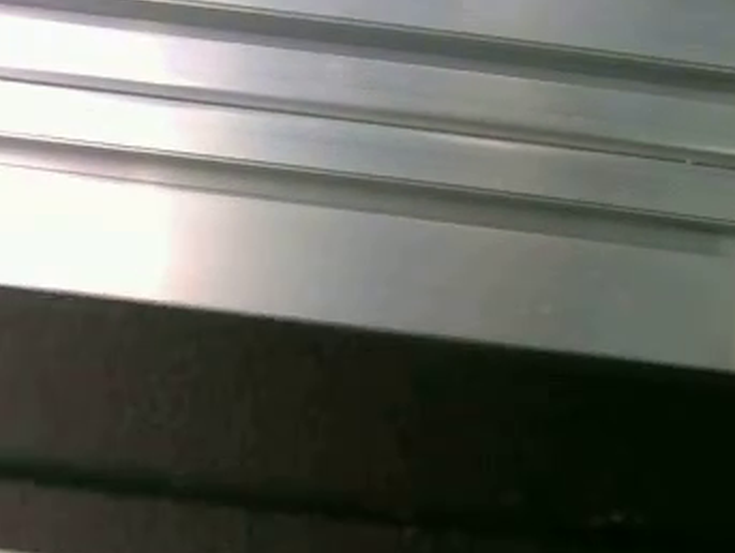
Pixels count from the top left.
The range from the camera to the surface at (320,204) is 8.8 inches.
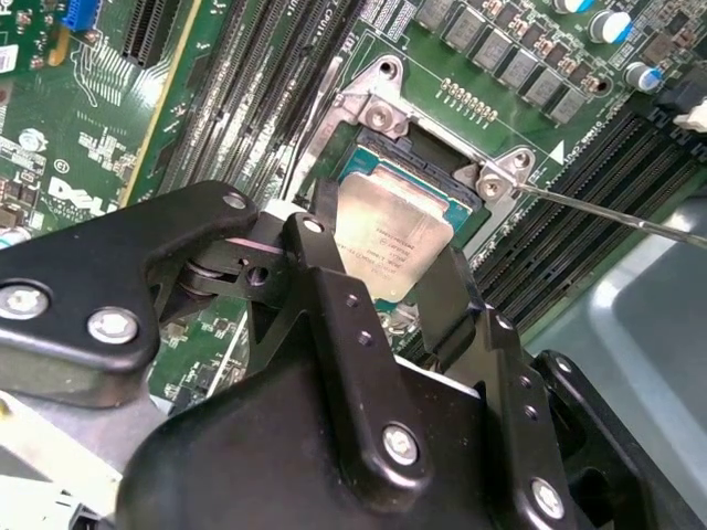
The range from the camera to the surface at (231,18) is 5.0 inches.
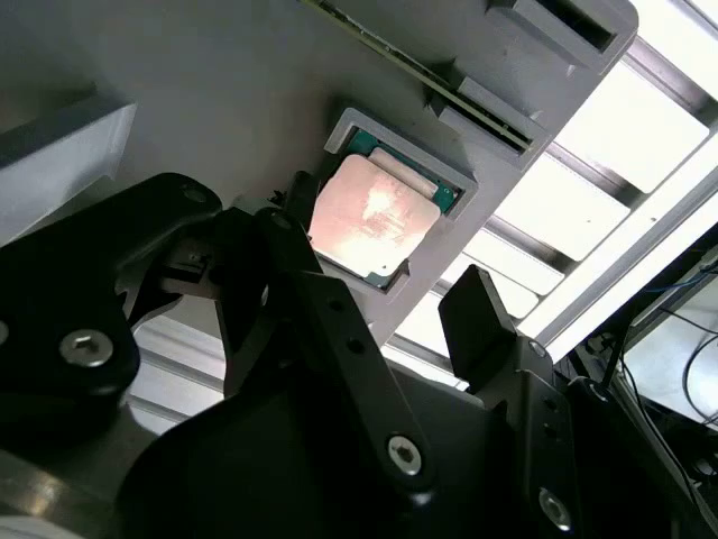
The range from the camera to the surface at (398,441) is 2.6 inches.
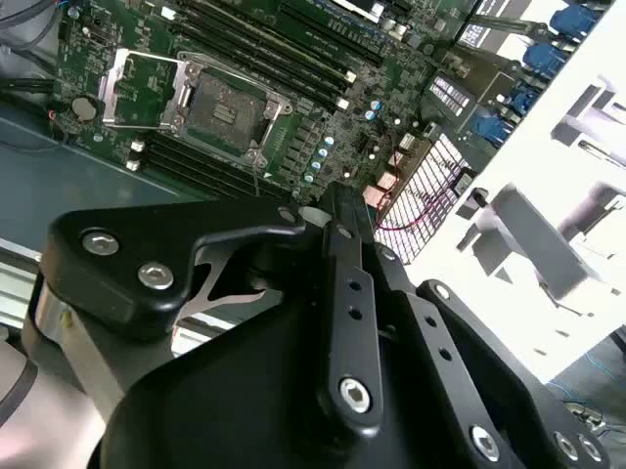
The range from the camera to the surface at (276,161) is 14.2 inches.
